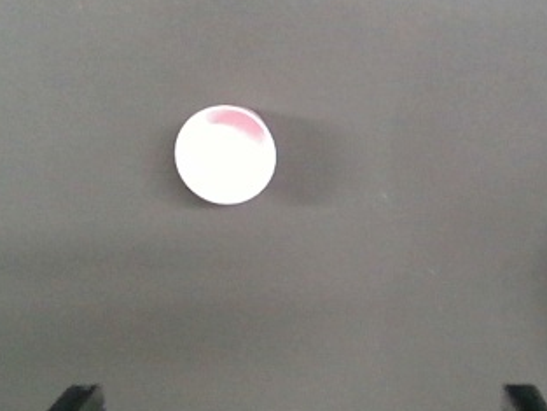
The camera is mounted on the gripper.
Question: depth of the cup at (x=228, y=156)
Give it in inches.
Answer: About 21.0 inches from the camera.

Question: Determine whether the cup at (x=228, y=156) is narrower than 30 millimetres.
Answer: No.

